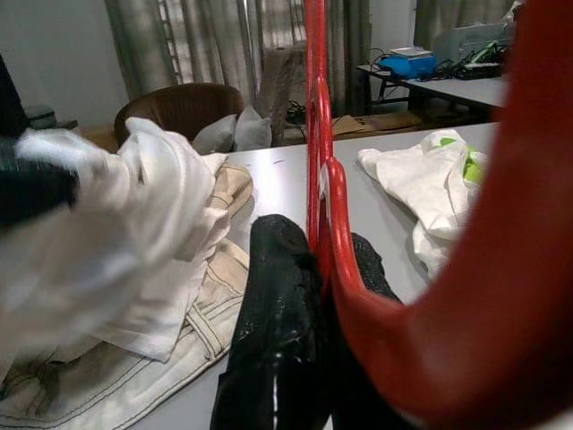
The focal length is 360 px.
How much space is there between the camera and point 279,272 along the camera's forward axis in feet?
0.231

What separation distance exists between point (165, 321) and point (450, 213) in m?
0.294

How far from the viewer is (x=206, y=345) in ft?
0.834

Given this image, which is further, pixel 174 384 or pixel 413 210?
pixel 413 210

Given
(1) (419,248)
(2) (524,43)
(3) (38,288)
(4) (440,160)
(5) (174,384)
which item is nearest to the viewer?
(2) (524,43)

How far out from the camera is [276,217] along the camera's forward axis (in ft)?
0.301

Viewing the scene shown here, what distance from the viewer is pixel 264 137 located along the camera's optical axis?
4.496 ft

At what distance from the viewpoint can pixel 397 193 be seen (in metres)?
0.437

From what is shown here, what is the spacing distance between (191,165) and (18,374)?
18.0cm

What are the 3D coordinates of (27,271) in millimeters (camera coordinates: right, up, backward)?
(-125, -27, -175)

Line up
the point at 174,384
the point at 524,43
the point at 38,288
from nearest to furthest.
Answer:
the point at 524,43
the point at 38,288
the point at 174,384

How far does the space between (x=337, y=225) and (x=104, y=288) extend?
18.6cm

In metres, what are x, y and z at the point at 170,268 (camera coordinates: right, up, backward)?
(-0.084, -0.038, -0.264)

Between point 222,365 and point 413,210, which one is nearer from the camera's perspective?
point 222,365

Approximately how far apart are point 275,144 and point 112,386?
4.066 ft

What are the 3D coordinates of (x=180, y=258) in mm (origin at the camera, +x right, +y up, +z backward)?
(-81, -33, -277)

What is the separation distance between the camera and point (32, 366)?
0.241 m

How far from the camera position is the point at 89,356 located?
0.794 ft

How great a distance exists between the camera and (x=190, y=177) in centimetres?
28.5

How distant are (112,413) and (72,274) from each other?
8.9cm

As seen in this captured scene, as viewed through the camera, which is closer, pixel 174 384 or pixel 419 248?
pixel 174 384

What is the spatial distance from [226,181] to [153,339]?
26.3cm

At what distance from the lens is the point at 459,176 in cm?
47.0
